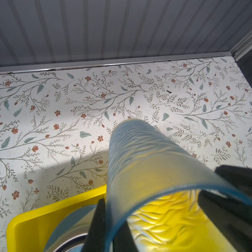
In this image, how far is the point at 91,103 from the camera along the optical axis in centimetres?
42.3

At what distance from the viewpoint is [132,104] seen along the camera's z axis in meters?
0.457

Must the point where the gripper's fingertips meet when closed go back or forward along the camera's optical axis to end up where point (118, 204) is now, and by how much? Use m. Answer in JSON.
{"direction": "back", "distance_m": 0.019}

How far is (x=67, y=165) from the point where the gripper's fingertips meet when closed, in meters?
0.293

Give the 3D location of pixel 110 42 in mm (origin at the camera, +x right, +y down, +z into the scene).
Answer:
(-53, -258, 464)

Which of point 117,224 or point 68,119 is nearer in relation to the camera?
point 117,224

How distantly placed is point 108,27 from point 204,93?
384 millimetres

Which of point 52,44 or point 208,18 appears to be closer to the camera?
point 52,44

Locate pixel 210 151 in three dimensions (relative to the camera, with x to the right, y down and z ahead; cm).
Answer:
(24.9, 7.3, 46.0)

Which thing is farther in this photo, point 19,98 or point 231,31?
point 231,31

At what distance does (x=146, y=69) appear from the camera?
1.703 feet

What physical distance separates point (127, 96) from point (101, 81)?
9.5 centimetres

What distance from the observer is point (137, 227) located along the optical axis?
12.4 centimetres

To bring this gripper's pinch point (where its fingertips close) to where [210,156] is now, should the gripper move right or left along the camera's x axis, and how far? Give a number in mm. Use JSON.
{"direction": "right", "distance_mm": 258}

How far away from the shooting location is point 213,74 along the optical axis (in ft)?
1.910

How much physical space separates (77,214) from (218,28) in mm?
706

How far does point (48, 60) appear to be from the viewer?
45.2 centimetres

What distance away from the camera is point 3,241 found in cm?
26.7

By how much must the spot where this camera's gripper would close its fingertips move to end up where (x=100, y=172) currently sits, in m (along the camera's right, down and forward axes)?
(-0.054, 0.062, 0.270)

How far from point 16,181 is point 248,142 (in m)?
0.680

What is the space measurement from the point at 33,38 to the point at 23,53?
2.53 inches

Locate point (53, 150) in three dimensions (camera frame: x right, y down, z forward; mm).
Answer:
(-192, 60, 351)

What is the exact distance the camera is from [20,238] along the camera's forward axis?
214 millimetres

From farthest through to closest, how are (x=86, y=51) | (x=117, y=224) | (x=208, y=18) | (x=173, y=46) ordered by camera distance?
(x=173, y=46) > (x=208, y=18) > (x=86, y=51) > (x=117, y=224)

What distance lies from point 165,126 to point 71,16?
389 millimetres

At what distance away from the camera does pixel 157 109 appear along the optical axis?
470 millimetres

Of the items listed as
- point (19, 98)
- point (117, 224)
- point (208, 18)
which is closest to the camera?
point (117, 224)
